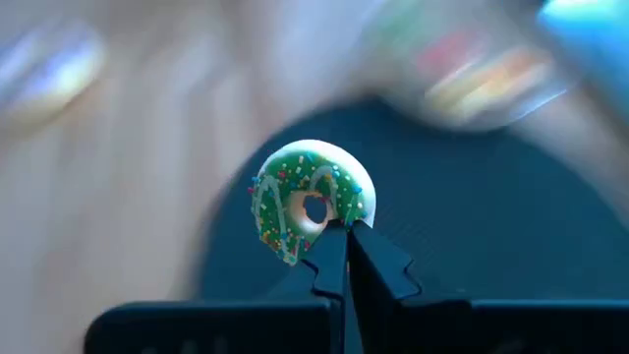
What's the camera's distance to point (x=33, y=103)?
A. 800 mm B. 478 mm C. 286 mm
C
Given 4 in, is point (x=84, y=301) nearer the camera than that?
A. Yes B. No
B
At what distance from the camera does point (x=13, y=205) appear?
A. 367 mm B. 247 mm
B
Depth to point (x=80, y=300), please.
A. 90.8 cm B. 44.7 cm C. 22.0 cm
C
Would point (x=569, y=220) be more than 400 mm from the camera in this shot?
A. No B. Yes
A
